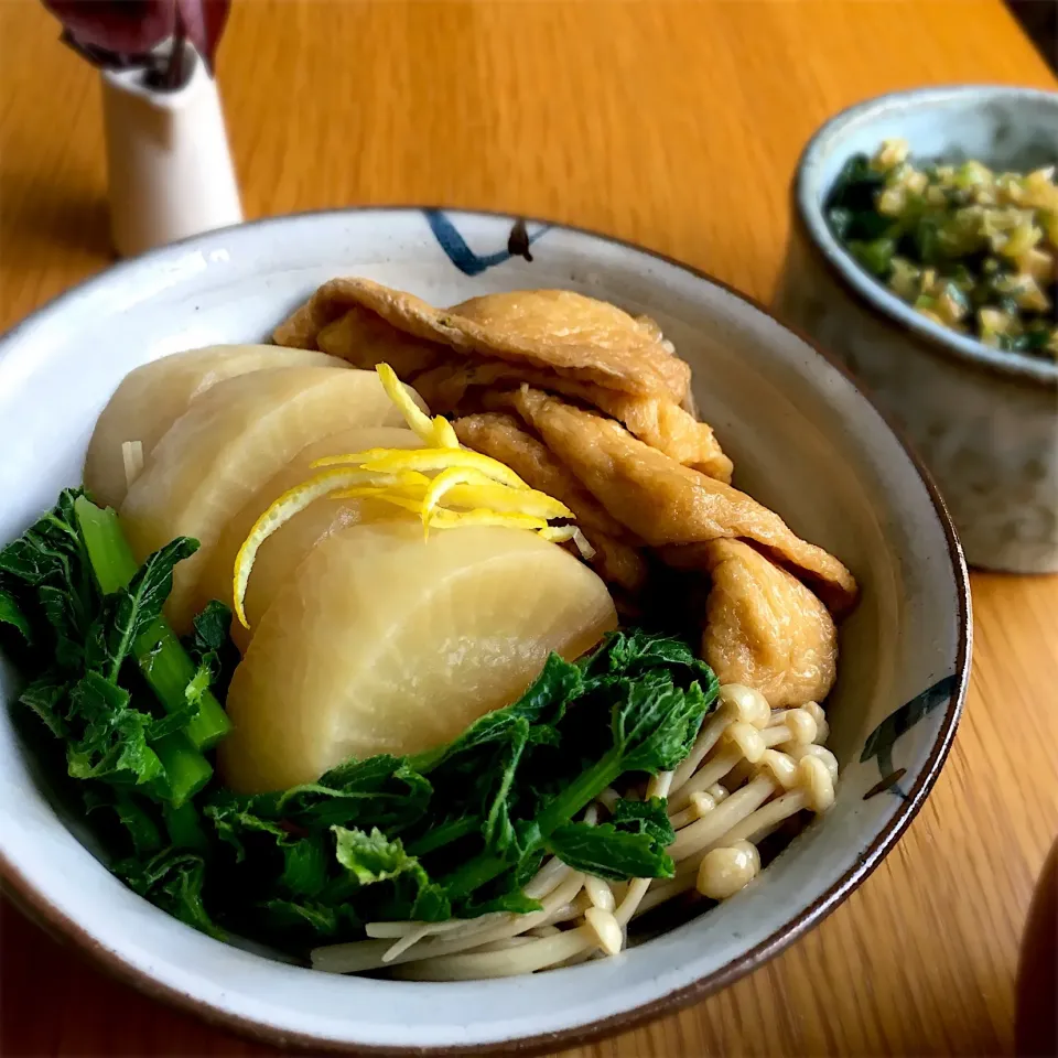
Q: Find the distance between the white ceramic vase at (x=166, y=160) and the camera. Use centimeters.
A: ~38.3 centimeters
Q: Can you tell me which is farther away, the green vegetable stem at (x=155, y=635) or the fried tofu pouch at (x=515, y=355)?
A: the fried tofu pouch
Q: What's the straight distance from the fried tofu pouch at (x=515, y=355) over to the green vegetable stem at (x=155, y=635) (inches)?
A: ~3.6 inches
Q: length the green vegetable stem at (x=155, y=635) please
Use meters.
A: ~0.048 meters
